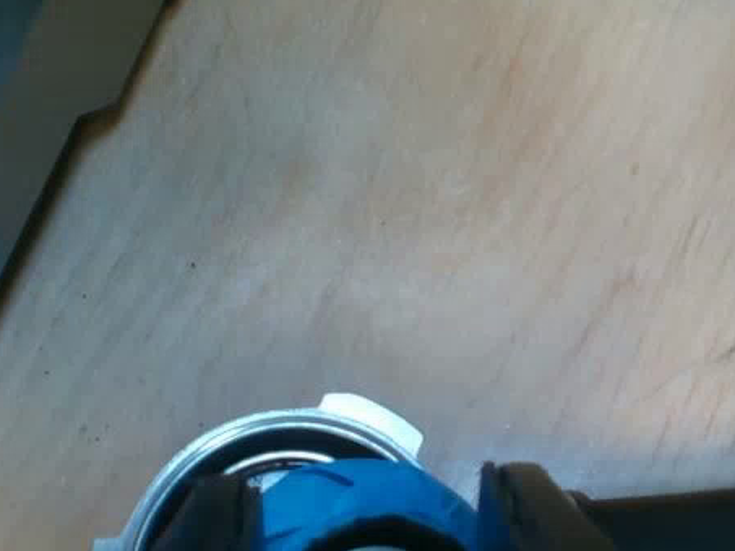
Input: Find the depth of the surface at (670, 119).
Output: About 25.6 cm from the camera.
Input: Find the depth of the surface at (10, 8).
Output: About 20.3 cm from the camera.
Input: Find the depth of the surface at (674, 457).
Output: About 23.2 cm from the camera.
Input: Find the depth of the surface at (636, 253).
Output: About 24.6 cm from the camera.
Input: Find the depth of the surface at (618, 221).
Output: About 24.8 cm from the camera.
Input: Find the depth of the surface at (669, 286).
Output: About 24.4 cm from the camera.
